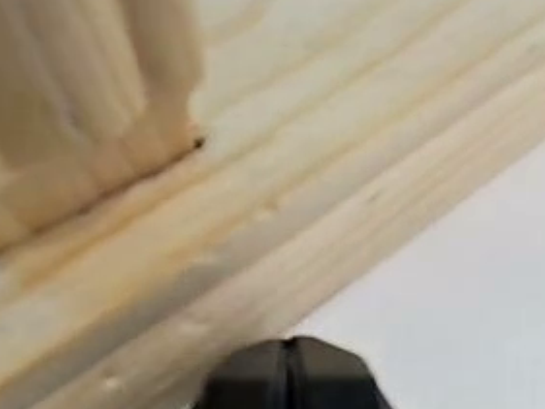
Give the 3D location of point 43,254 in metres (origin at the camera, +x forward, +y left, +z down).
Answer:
(0.081, 0.031, 0.007)

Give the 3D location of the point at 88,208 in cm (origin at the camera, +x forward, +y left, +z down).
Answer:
(8.8, 2.7, 0.1)

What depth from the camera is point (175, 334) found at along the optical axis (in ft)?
0.268

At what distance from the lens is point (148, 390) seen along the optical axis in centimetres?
8.4

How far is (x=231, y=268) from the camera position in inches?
3.30

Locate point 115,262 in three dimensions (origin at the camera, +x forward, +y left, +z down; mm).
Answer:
(79, 21, 8)

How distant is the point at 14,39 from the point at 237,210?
34 millimetres

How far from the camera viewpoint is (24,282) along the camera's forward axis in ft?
0.255

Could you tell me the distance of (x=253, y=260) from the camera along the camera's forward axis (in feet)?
0.285

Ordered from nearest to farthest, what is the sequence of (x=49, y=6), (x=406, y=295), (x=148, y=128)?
(x=49, y=6)
(x=148, y=128)
(x=406, y=295)

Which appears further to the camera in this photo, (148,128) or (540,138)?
(540,138)

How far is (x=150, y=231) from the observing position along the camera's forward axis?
83 mm

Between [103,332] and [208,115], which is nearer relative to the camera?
[103,332]

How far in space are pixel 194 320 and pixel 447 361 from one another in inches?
1.69

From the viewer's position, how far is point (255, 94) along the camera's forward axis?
109 millimetres

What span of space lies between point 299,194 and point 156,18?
0.029m

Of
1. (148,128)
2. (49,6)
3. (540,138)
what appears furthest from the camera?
(540,138)

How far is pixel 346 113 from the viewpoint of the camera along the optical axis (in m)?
0.104

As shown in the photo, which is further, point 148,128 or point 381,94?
point 381,94

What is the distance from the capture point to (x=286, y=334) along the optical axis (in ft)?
0.339

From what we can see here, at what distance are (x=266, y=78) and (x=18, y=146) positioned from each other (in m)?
0.051

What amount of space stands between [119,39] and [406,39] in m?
0.064

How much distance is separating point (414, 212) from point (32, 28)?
0.073 meters
